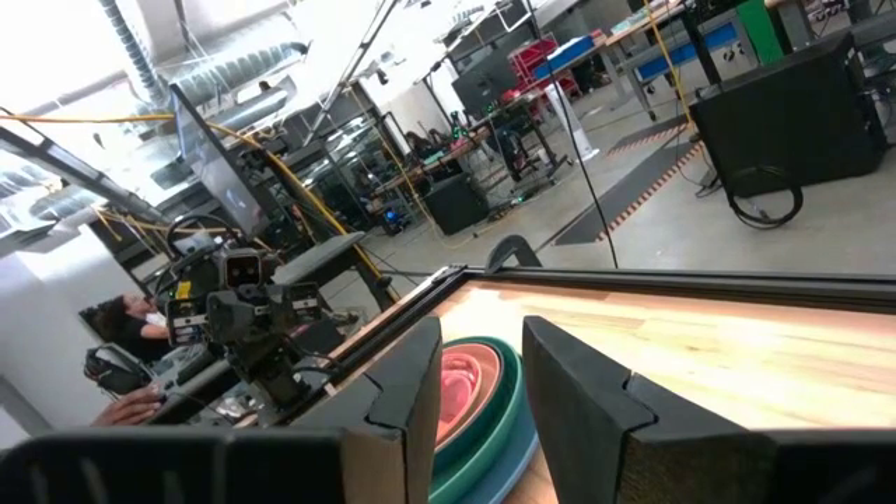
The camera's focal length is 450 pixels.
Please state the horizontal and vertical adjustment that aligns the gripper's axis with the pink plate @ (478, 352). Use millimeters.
25 to the right / 213 down

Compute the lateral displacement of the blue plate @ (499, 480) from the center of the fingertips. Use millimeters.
29 to the right

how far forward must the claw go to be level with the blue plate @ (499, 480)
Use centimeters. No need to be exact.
15

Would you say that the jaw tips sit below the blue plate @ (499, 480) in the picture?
no

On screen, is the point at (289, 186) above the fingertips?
yes

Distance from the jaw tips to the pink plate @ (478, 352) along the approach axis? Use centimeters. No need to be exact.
32

